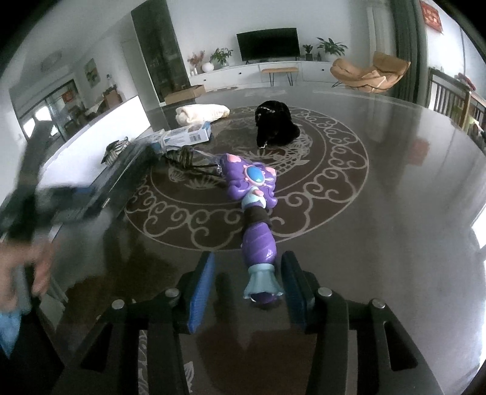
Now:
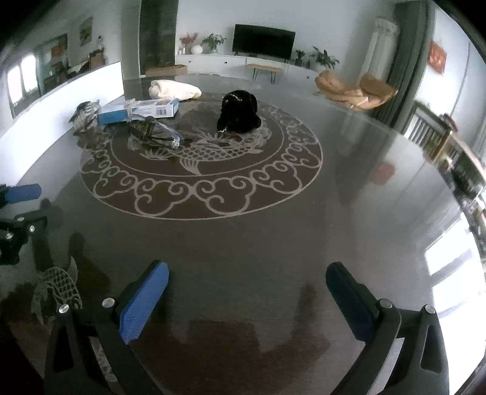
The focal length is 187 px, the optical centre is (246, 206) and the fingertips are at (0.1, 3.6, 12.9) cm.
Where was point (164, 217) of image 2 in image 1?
[227, 248]
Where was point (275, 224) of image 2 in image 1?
[339, 237]
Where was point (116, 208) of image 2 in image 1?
[173, 246]
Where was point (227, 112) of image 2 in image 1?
[263, 126]
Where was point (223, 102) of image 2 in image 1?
[256, 116]
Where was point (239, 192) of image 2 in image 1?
[297, 209]
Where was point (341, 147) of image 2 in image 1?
[372, 133]
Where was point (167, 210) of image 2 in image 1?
[228, 241]
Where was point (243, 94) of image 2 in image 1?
[274, 104]
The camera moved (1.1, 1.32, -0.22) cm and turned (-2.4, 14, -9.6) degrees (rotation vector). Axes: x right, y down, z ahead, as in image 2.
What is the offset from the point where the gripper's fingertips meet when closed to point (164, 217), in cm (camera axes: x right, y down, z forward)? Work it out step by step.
In image 1: (227, 248)
Lens distortion: small
Corrected for the turn = (227, 248) rotated by (2.4, -14, 9.6) degrees = (173, 234)
Disparity in y = 234 - 217 = 17 px
Pixels from centre = 234 - 206 = 28 px
Depth = (focal length * move down - pixels from centre * move ahead) / disparity = (187 * 1.32 - 28 * (-0.22)) / 17 = (246.84 - (-6.16)) / 17 = 253 / 17 = 14.9 cm
Right of the camera: about -7.0 cm
Down from the camera: about 0.9 cm
Offset = (right, down, depth) - fingertips = (-7.0, 0.9, 14.9) - (0.1, 3.6, 12.9) = (-7.1, -2.7, 2.0) cm
Between the fingers? no
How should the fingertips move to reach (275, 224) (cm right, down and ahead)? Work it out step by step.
In image 1: (339, 237)
Lens distortion: too large to triangulate
Depth by eye: about 15.1 cm
Right of the camera = (x - centre x) * depth / focal length = (275 - 246) * 15.1 / 187 = 2.3 cm
Down from the camera = (y - centre y) * depth / focal length = (224 - 206) * 15.1 / 187 = 1.5 cm
Offset = (right, down, depth) - fingertips = (2.3, 1.5, 15.1) - (0.1, 3.6, 12.9) = (2.2, -2.1, 2.2) cm
Between the fingers? no
